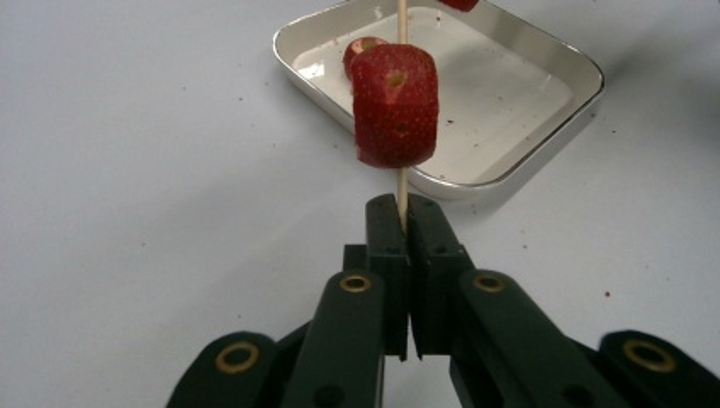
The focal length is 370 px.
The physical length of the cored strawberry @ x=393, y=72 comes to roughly 2.5 cm.
